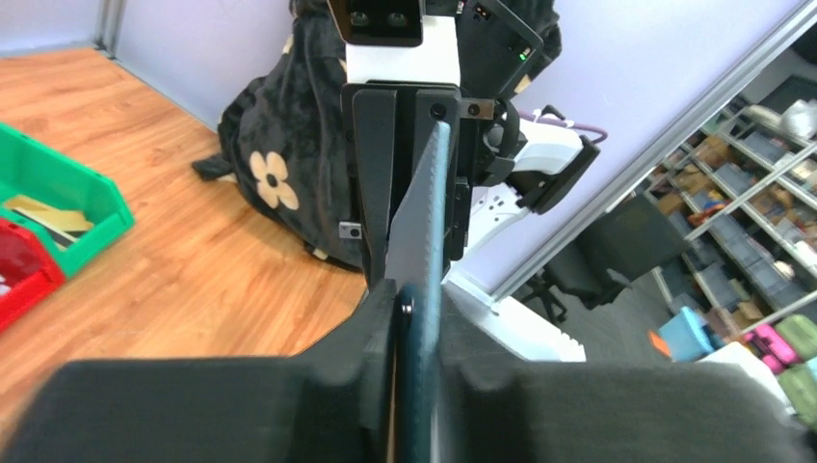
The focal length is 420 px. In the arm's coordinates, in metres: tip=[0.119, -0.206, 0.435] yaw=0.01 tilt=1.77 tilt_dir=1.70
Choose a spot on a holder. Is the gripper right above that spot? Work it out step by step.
Holder: pixel (424, 241)
Going straight down, the gripper lands: below the picture
Error right in the picture: about -0.013 m
Error up in the picture: about -0.011 m, ignoring height (the point only appears above the landing spot because of the viewpoint)
Picture right, in the arm's axes = (cos(yaw), sin(yaw)) = (cos(0.01), sin(0.01)) = (1.000, 0.010)
Picture up, in the arm's axes = (-sin(yaw), cos(yaw)) = (-0.010, 1.000)
Move = error right * picture right + error up * picture up = -0.013 * (1.000, 0.010) + (-0.011) * (-0.010, 1.000) = (-0.013, -0.011) m
Goal = tip + move = (0.119, -0.206) + (-0.013, -0.011) = (0.106, -0.217) m
Distance to move = sqrt((-0.013)^2 + (-0.011)^2) = 0.017 m
Lined up (within 0.02 m)? 0.017 < 0.02, so yes
